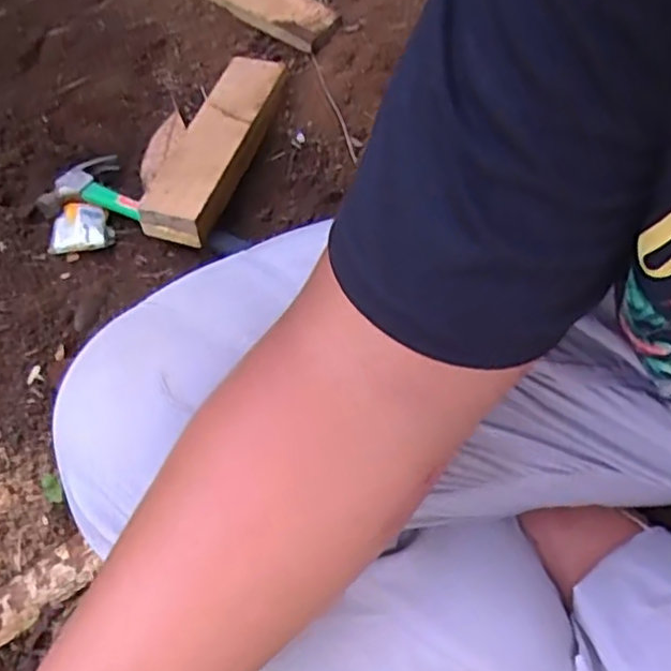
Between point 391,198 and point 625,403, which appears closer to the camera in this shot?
point 391,198

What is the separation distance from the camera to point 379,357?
0.289m

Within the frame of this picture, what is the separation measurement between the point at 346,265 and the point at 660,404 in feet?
0.643

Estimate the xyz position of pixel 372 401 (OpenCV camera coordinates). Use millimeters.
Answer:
(14, 27, 289)

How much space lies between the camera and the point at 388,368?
0.953 ft

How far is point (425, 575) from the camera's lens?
0.360m

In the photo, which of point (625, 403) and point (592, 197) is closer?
point (592, 197)

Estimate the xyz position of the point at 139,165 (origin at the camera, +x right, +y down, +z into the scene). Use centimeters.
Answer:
(-21.6, -18.7, 75.6)

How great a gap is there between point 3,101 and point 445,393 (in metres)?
0.688

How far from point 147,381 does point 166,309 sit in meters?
0.054

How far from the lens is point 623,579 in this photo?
0.414m

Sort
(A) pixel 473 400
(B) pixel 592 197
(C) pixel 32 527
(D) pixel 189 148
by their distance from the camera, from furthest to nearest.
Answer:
1. (D) pixel 189 148
2. (C) pixel 32 527
3. (A) pixel 473 400
4. (B) pixel 592 197

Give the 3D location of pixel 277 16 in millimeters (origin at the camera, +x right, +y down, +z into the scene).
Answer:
(-70, -375, 825)

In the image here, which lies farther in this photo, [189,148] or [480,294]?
[189,148]

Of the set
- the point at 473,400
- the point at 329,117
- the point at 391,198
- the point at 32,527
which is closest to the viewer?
the point at 391,198

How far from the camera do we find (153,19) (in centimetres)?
82.7

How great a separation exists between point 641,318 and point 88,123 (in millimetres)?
658

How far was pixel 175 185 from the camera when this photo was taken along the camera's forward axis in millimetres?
646

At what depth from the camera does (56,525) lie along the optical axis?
0.532 meters

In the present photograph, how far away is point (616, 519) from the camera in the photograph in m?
0.451

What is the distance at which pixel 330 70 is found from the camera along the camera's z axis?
79.6cm

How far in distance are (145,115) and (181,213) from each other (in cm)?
20.2

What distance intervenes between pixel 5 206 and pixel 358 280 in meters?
0.559
